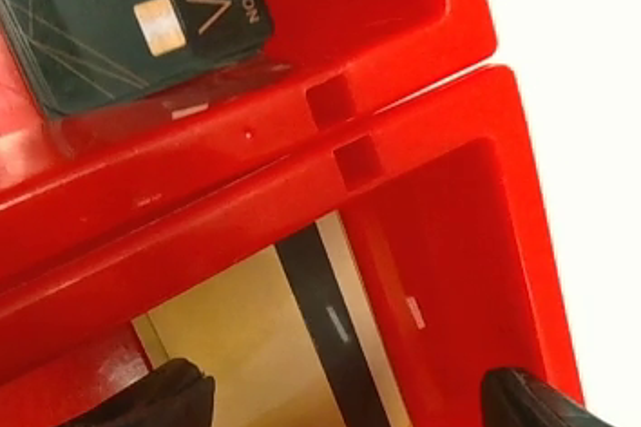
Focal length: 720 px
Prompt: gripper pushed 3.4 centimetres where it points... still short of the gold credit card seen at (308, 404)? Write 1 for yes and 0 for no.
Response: 0

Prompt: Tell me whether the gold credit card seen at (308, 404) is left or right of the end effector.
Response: Left

